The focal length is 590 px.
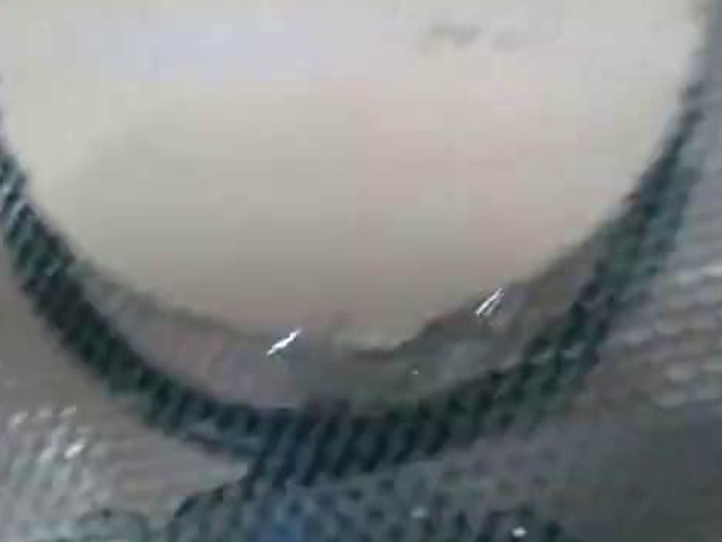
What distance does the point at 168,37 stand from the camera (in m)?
0.069

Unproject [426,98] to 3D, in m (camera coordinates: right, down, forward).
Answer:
(0.007, -0.019, 0.063)

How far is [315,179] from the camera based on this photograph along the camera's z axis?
0.064 meters

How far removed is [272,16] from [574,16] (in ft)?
0.111

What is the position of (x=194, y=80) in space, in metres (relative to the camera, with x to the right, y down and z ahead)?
(-0.019, -0.022, 0.067)

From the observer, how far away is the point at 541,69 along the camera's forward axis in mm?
63

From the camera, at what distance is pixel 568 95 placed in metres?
0.062

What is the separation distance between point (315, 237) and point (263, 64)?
21mm

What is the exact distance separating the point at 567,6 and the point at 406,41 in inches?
0.71

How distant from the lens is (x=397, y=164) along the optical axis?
0.206ft

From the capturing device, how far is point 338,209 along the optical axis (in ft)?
0.206

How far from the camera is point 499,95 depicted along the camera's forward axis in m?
0.063

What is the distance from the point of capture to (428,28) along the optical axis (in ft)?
0.212

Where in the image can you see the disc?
(339, 100)
